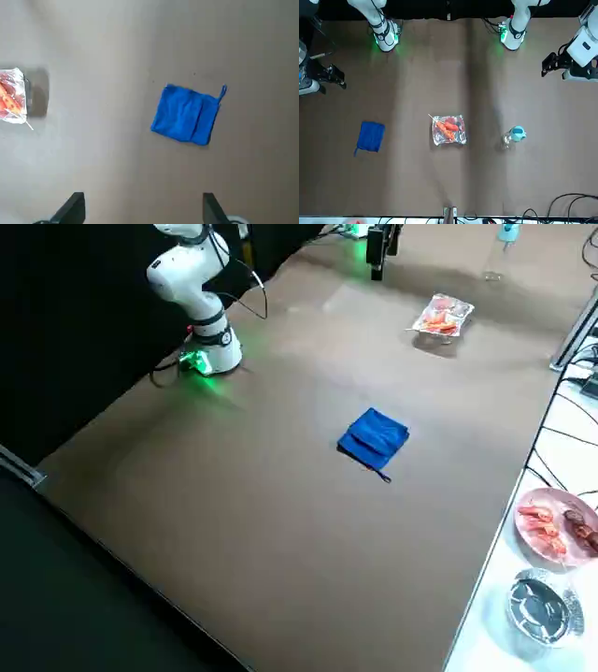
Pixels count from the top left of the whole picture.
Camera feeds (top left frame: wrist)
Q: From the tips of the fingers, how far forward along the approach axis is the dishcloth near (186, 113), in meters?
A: Approximately 0.435 meters.
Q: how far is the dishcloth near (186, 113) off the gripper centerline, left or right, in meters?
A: 0.096 meters right to line up with the dishcloth near (186, 113).
